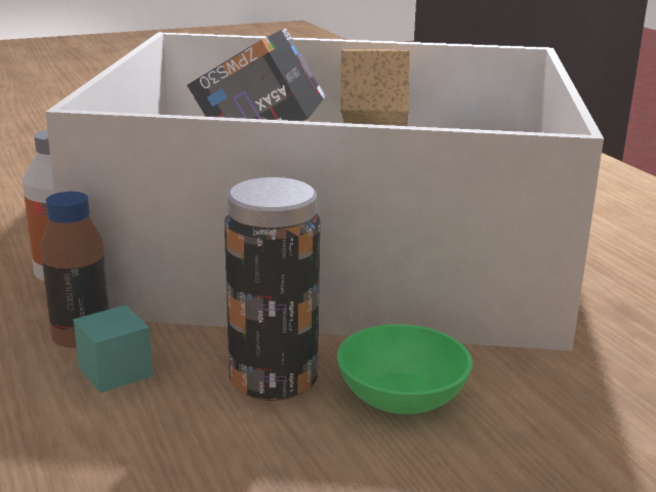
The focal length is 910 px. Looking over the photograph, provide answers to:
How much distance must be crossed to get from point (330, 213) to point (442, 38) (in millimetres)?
2207

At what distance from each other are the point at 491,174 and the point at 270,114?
7.73 inches

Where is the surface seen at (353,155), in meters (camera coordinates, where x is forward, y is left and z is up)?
(0.655, -0.018, 0.065)

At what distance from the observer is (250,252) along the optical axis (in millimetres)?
582

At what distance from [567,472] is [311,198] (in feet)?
0.771

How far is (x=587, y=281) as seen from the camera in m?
0.812

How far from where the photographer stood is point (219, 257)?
70.1 cm

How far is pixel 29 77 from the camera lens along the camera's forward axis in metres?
1.446

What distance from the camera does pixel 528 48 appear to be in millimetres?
899

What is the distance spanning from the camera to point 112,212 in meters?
0.695

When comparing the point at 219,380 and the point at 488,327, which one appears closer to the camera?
the point at 219,380

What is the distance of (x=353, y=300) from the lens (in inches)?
27.69

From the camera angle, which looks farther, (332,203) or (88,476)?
(332,203)

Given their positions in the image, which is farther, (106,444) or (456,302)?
(456,302)

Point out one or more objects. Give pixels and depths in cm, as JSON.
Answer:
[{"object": "jar", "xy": [273, 287], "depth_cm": 58.9}, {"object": "cube", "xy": [113, 347], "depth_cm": 63.0}, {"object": "bowl", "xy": [404, 367], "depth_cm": 66.3}, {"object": "bottle", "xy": [72, 264], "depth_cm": 66.4}]

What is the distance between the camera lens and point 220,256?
700 millimetres

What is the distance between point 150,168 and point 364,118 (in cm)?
24.8

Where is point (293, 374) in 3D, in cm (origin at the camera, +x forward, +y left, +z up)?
(62.1, 2.3, -8.8)
